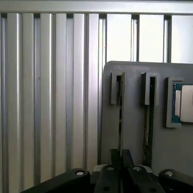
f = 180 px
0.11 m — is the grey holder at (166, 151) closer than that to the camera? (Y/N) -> N
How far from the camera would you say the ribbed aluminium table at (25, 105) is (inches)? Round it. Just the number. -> 9
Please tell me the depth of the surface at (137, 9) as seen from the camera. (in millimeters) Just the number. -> 224
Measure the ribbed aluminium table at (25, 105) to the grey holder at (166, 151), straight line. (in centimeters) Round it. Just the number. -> 18
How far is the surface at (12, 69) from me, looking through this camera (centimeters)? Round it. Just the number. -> 23
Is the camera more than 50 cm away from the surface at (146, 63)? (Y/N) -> N
